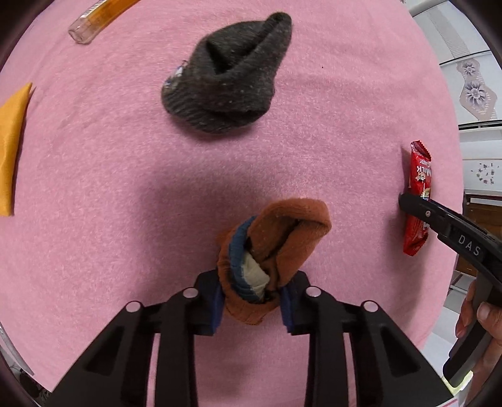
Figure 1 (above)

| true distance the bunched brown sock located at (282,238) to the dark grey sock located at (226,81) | 68mm. |
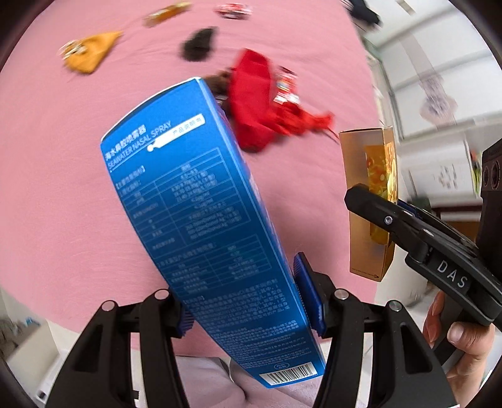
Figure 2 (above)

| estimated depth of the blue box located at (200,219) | 63mm. |
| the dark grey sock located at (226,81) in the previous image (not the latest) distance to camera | 57mm. |
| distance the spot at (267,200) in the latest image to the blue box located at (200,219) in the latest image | 241mm. |
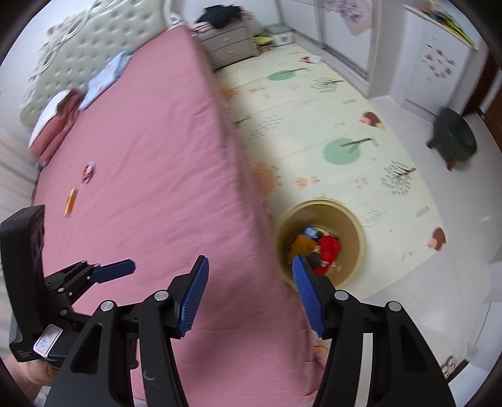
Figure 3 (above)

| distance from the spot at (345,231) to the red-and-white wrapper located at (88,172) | 919mm. |
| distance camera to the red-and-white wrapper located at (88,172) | 490mm. |
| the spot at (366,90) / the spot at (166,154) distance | 1163mm. |
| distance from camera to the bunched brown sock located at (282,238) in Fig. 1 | 84mm. |
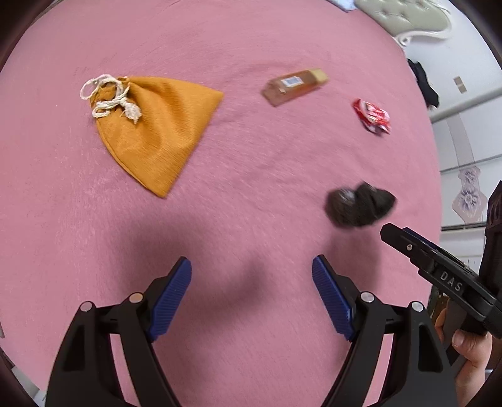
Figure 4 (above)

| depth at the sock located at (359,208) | 186mm. |
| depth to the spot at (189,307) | 149mm. |
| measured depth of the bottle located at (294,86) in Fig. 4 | 189mm. |
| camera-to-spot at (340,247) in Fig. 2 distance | 348mm. |
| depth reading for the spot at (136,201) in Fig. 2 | 61mm. |
